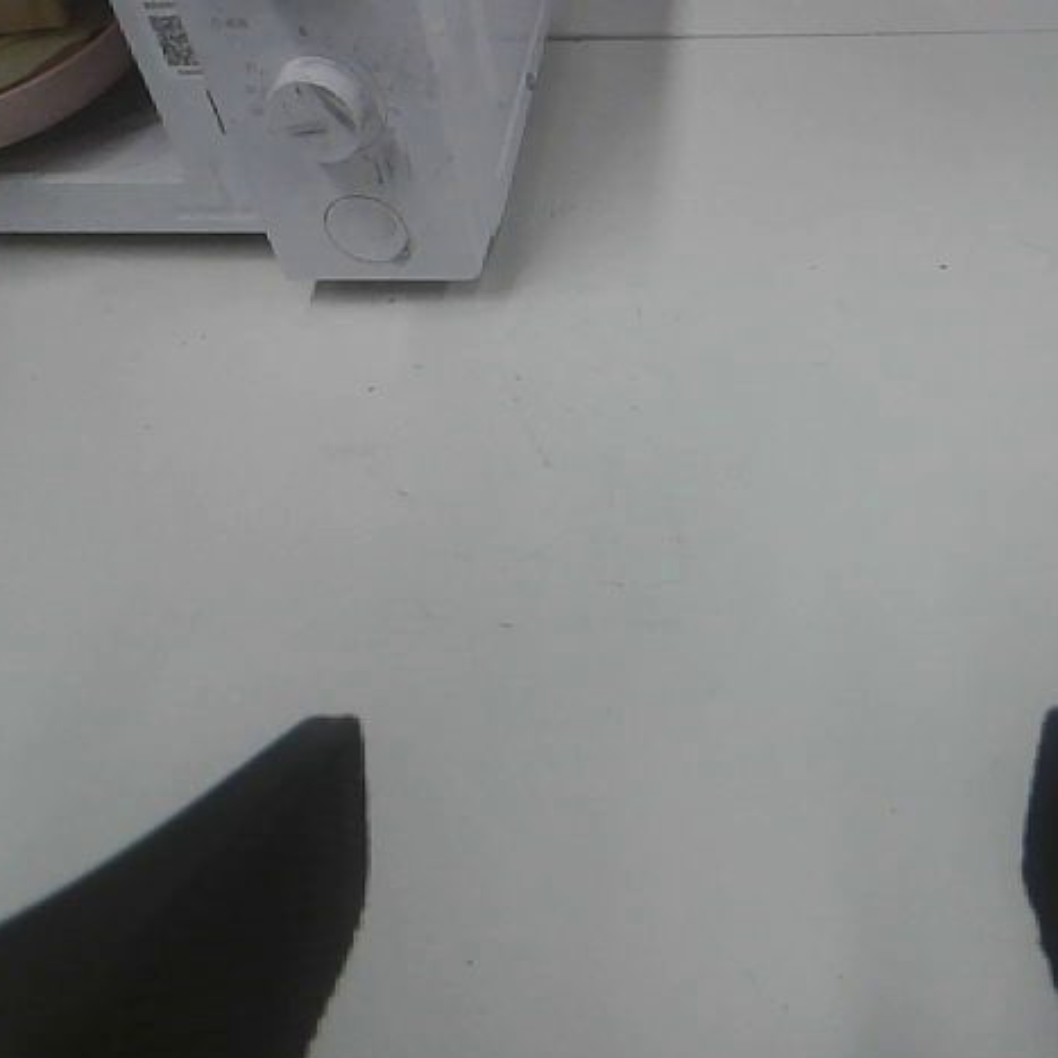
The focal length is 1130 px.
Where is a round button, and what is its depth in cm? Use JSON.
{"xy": [363, 227], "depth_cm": 50.5}
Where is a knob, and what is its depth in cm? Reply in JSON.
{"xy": [318, 103], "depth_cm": 43.8}
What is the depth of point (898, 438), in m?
0.479
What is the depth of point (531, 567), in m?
0.442
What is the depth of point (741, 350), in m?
0.516
